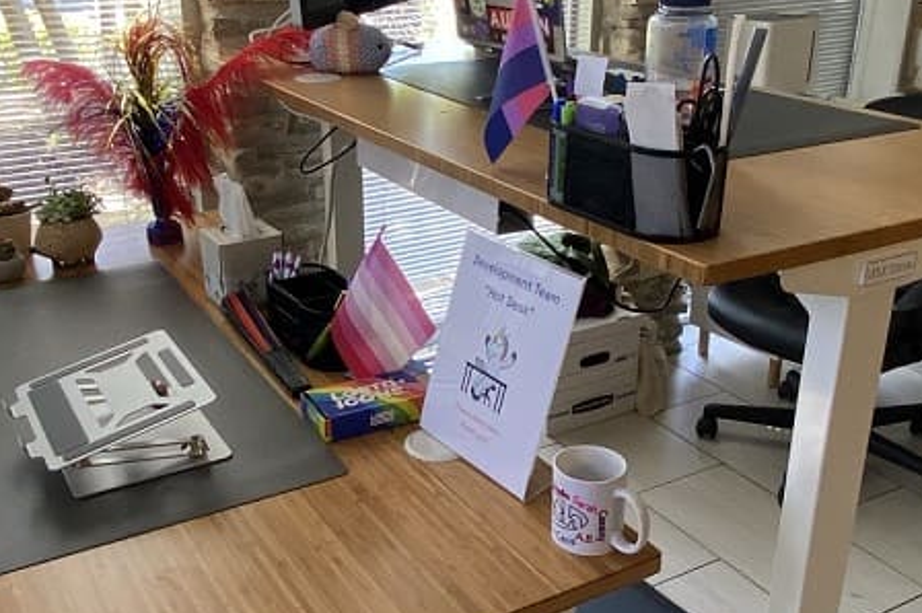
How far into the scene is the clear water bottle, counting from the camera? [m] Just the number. 1.71
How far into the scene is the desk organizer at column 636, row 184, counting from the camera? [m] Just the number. 1.66
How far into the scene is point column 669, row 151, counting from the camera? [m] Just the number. 1.62
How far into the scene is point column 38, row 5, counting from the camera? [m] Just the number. 3.11
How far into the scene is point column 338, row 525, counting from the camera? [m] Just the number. 1.82
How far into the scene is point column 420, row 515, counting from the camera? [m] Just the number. 1.84
